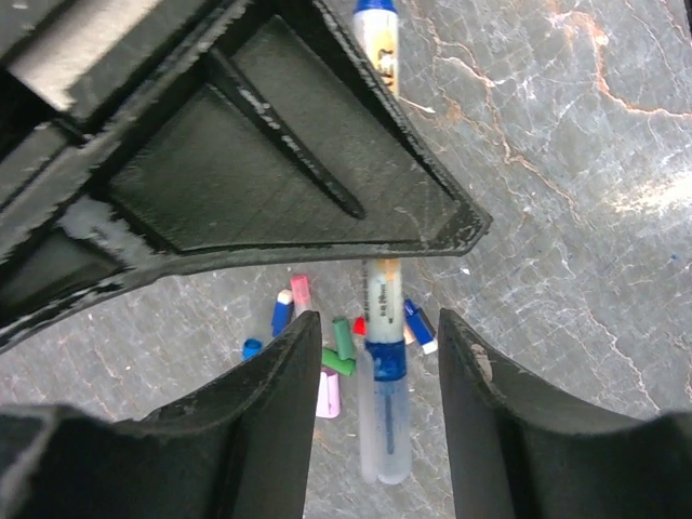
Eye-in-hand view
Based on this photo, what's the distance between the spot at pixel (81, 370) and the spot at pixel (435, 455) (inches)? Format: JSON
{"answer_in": 14.0}
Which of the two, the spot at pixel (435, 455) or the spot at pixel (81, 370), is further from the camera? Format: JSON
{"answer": "spot at pixel (81, 370)"}
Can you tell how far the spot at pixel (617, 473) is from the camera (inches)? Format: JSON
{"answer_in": 1.5}
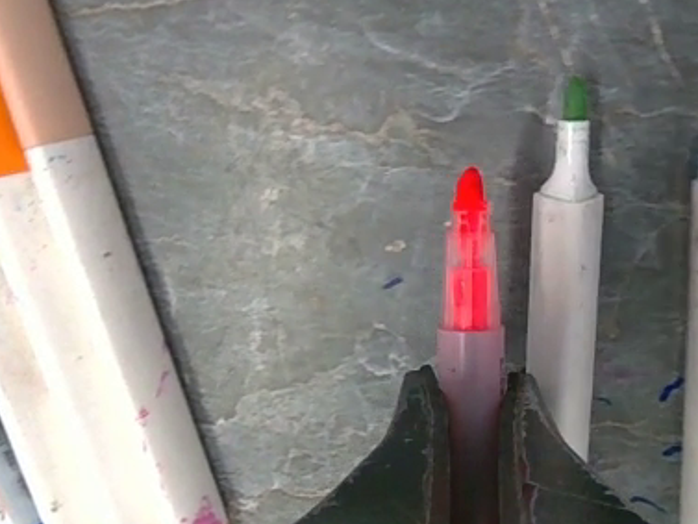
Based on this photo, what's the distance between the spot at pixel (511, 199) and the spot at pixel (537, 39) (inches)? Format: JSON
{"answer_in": 1.1}
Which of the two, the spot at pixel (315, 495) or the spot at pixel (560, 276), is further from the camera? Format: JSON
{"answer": "spot at pixel (315, 495)"}
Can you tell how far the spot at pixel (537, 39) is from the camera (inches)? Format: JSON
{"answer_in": 5.5}
